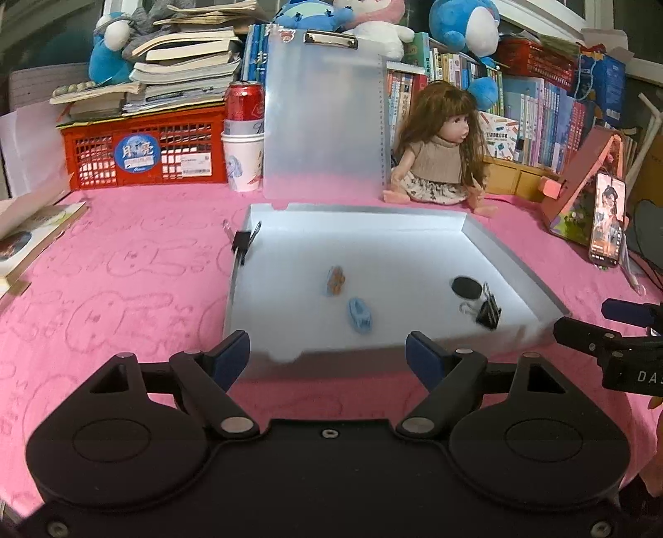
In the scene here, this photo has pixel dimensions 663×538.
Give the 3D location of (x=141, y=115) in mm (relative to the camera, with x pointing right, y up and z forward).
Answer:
(-343, 265, 443)

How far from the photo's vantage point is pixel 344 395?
19.5 cm

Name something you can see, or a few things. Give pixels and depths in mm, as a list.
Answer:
- red basket (145, 153): 495 mm

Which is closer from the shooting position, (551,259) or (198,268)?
(198,268)

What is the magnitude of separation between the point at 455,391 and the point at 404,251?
29.9 cm

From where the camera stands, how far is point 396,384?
0.670 feet

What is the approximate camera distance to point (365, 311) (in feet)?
0.832

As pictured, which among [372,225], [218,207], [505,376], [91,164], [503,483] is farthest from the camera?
[91,164]

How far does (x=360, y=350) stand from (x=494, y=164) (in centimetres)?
60.6

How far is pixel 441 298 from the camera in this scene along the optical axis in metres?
0.294

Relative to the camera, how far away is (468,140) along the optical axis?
50.5cm

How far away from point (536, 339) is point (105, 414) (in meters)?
0.303

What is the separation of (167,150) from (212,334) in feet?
1.419

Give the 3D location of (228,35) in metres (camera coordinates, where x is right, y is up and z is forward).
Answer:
(-0.171, 0.382, 0.402)

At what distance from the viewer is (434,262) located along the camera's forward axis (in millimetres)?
347

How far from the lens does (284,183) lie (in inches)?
19.37

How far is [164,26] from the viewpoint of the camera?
43.2 cm
